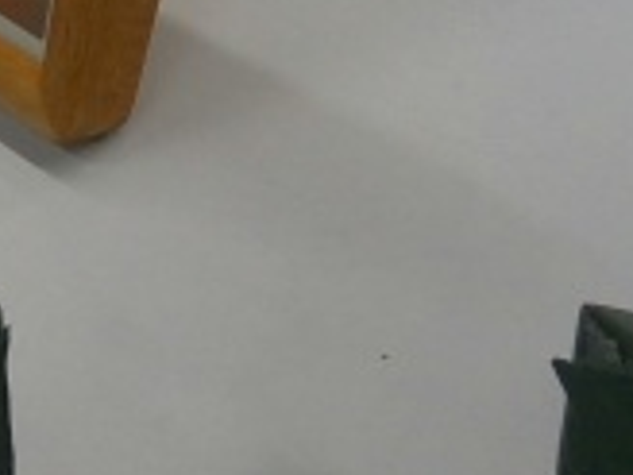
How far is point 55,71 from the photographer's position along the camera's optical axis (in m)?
0.18

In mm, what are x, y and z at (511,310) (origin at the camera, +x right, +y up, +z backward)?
(39, -15, -174)

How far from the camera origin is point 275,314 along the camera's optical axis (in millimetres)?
169

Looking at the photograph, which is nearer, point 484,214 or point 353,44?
point 484,214

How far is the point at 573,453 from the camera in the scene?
9.8 cm

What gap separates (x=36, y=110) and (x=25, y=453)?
0.258 feet

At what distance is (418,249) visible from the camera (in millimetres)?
183

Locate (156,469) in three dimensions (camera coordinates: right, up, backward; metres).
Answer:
(-0.029, -0.042, -0.146)

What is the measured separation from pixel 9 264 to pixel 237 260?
49 mm

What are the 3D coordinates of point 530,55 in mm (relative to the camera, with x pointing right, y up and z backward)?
(54, 46, -228)

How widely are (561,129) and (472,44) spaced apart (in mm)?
36

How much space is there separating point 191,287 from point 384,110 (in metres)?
0.07

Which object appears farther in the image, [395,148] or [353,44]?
[353,44]

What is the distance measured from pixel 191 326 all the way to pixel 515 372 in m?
0.06

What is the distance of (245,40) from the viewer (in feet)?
0.74

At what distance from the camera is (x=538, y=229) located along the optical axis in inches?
7.42

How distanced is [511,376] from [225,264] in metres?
0.06

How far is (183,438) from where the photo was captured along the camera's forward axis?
0.15 m

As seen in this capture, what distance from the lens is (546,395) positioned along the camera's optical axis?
16.2 centimetres

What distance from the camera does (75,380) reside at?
15.6 cm
